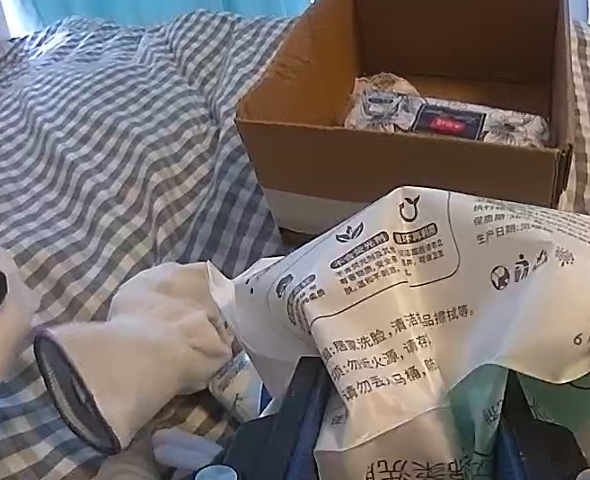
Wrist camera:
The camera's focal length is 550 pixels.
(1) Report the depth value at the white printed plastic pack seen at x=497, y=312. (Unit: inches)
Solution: From the viewpoint of this photo, the white printed plastic pack seen at x=497, y=312 is 3.7 in away.
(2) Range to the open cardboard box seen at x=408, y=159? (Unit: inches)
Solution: In this image, the depth of the open cardboard box seen at x=408, y=159 is roughly 10.7 in.
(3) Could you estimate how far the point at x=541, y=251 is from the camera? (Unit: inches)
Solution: From the lens, the point at x=541, y=251 is about 3.8 in away.
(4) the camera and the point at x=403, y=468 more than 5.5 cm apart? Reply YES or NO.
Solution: YES
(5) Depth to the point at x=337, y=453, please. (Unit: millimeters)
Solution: The point at x=337, y=453 has a depth from the camera of 96 mm.
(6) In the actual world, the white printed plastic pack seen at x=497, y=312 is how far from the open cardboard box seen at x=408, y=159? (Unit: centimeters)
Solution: The 3D distance between the white printed plastic pack seen at x=497, y=312 and the open cardboard box seen at x=408, y=159 comes to 18.7 cm.
